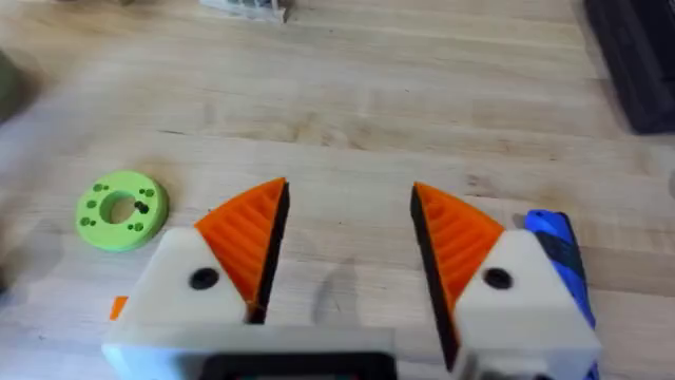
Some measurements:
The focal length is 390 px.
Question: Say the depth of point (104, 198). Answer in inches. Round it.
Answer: Approx. 16 inches.

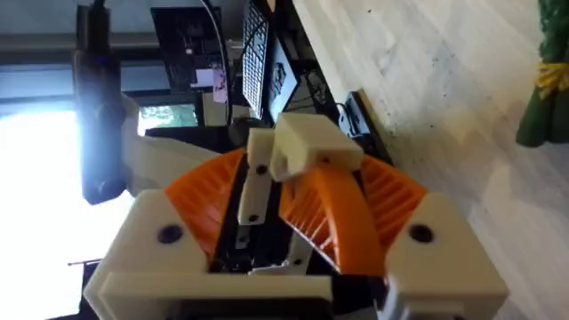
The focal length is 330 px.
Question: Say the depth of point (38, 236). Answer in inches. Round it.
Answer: Approx. 111 inches.

